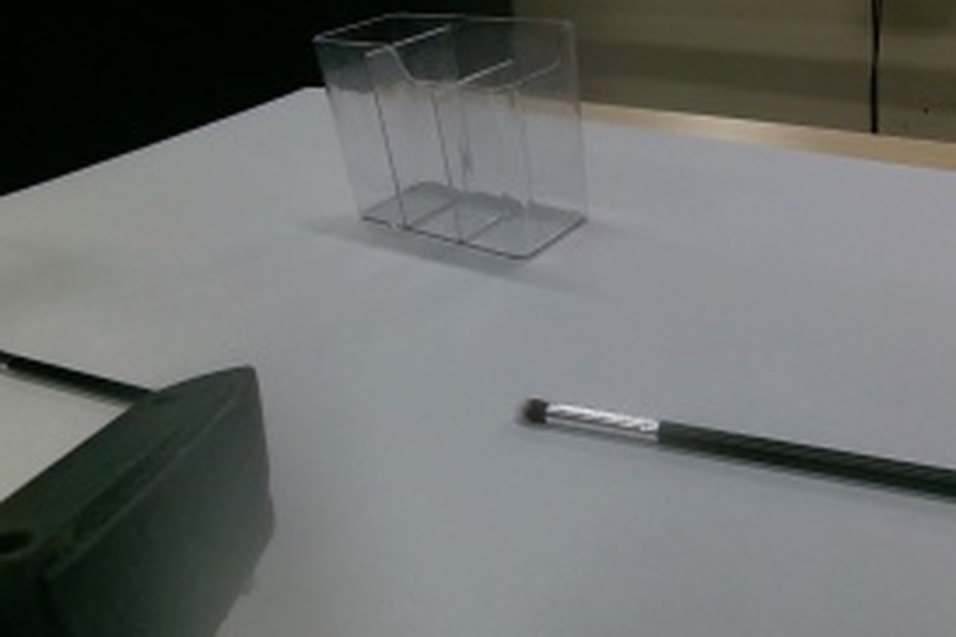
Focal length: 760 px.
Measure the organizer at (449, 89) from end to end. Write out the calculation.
Actual size ≈ 12.5 cm
Edges: (444, 15), (458, 242)
Size in the image = √((458 − 444)² + (242 − 15)²) = 227 px
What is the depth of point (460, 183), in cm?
37.1
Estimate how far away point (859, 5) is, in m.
1.372
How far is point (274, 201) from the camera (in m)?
0.476
